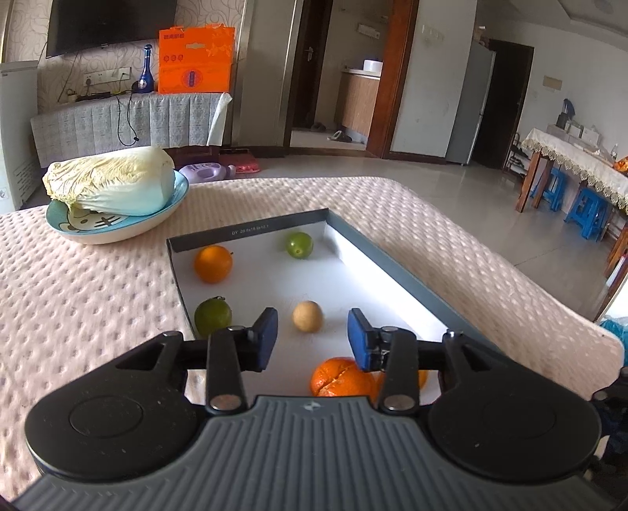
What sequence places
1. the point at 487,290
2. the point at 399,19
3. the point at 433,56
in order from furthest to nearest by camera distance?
the point at 433,56, the point at 399,19, the point at 487,290

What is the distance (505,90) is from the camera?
2.94m

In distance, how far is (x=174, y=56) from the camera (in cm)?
115.2

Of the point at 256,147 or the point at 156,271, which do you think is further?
the point at 256,147

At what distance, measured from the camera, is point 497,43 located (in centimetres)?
280.4

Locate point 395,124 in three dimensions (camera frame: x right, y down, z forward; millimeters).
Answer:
(737, -1087, 2388)

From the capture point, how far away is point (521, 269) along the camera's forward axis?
1.39m

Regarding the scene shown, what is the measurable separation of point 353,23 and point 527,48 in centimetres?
246.2

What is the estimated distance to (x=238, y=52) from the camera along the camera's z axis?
1.57 meters

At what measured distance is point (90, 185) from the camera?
26.7 cm

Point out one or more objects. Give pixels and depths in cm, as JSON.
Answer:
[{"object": "quilted desk", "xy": [98, 283], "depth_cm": 22.3}, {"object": "small tan fruit", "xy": [307, 317], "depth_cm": 21.4}, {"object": "shallow box lid", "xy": [393, 271], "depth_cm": 25.0}]

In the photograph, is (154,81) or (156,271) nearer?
(156,271)

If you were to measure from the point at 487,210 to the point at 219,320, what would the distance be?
2.37 m

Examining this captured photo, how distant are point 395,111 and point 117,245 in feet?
8.27

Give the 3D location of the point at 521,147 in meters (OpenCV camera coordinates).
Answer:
(2.784, -1.313, 3.024)

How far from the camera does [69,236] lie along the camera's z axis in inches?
9.28

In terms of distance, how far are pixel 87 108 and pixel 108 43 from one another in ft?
1.73

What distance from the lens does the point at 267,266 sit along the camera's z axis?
11.01 inches
